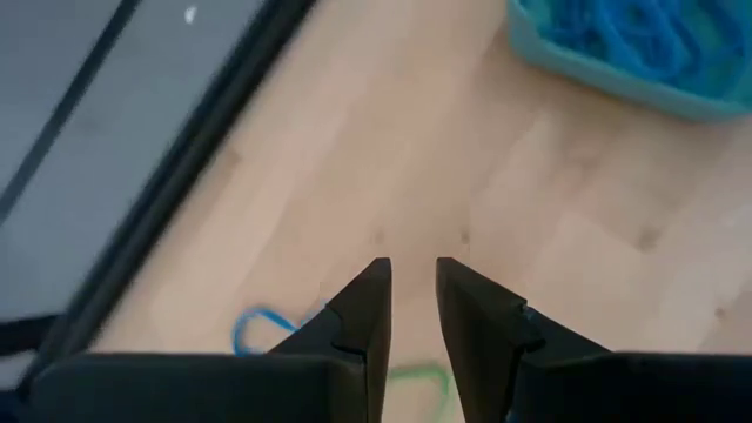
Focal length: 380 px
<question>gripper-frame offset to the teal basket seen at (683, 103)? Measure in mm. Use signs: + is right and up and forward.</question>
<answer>+138, +44, +95</answer>
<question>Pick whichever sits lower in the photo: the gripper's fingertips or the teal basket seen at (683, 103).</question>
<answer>The gripper's fingertips.</answer>
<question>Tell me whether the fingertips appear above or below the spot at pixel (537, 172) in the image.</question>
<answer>Below.</answer>
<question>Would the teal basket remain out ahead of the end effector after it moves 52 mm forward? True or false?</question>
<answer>True.</answer>
